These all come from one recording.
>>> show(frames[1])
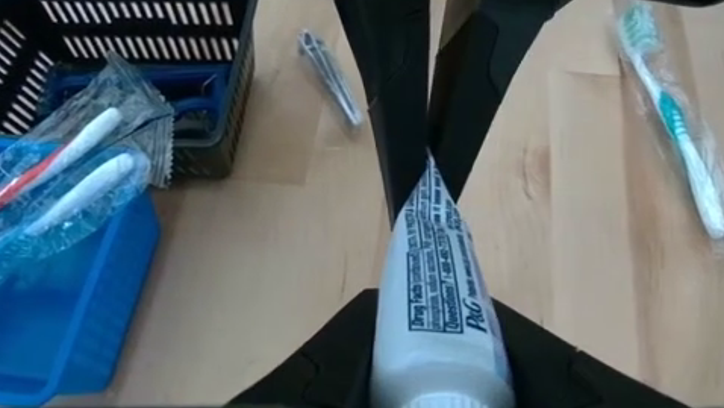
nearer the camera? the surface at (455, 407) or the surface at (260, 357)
surface at (455, 407)

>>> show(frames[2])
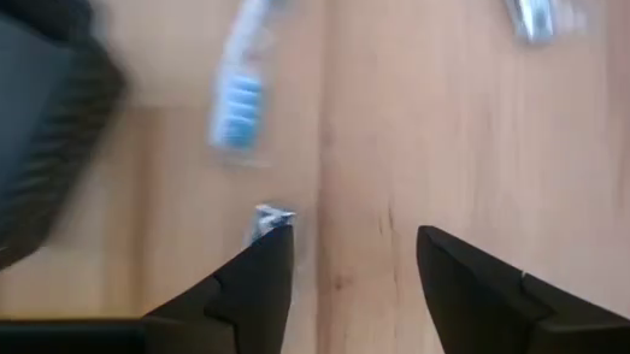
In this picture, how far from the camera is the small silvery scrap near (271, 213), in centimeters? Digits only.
16.4

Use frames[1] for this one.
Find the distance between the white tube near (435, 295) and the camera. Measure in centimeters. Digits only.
8.0

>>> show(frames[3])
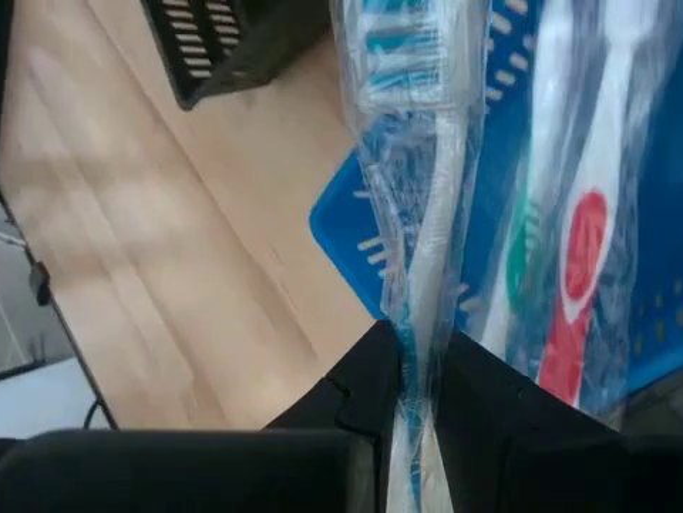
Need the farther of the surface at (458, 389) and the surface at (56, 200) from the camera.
surface at (56, 200)

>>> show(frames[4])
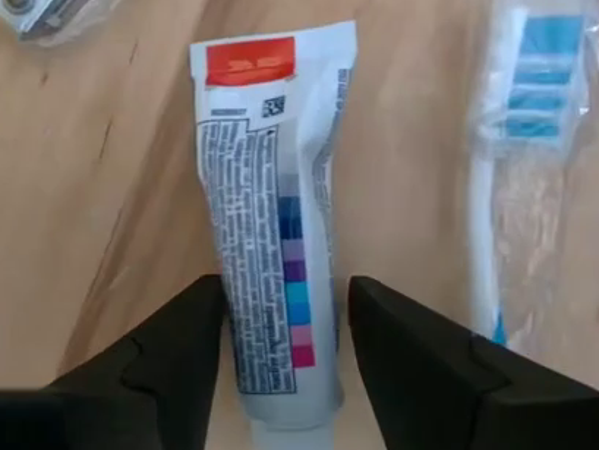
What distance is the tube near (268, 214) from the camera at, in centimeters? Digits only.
9.1

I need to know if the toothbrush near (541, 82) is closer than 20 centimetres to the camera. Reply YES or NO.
YES

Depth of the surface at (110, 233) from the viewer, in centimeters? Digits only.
10.1

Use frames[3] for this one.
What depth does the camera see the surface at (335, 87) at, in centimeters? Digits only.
23.4

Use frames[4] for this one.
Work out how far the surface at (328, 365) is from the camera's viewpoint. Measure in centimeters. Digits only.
9.7

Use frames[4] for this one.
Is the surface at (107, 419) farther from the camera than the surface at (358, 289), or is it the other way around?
surface at (358, 289)

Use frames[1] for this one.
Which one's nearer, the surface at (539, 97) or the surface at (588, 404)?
surface at (588, 404)

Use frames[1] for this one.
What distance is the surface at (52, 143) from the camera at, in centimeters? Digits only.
22.1

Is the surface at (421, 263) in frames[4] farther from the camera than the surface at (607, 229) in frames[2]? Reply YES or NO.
NO

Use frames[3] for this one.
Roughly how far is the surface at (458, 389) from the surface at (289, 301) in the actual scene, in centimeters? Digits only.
21.7

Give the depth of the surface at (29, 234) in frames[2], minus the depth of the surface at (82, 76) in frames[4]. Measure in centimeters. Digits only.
4.5

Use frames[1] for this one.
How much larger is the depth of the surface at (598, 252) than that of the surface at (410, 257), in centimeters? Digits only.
16.0

